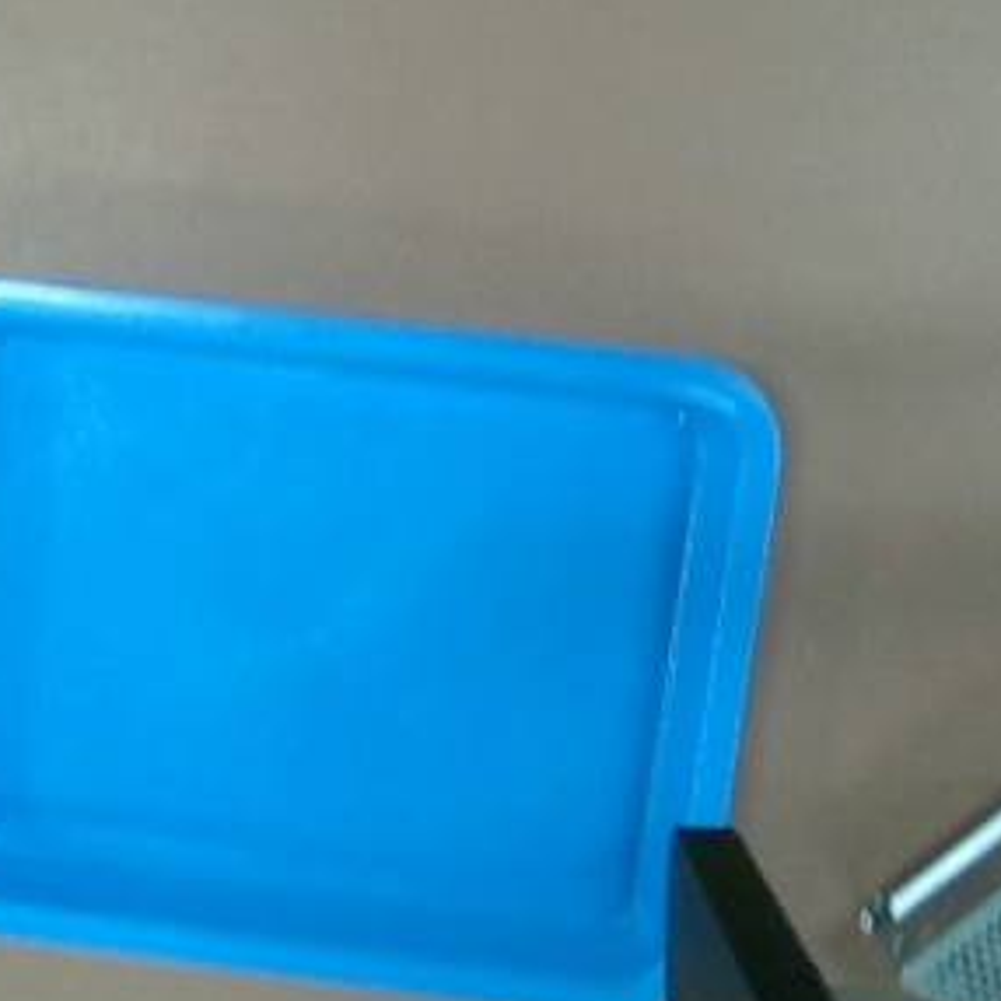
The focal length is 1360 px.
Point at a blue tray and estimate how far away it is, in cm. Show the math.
Position in the image: (323, 645)
Opposite edges: (281, 972), (355, 322)
Size in pixels = √((355 − 281)² + (972 − 322)²) = 654 px
Actual size ≈ 26.2 cm
Depth = focal length × actual size / size in pixels = 1360 × 26.2 / 654 = 54.5 cm
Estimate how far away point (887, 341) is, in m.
0.532
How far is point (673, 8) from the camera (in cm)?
52.2
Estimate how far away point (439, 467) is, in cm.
54.4
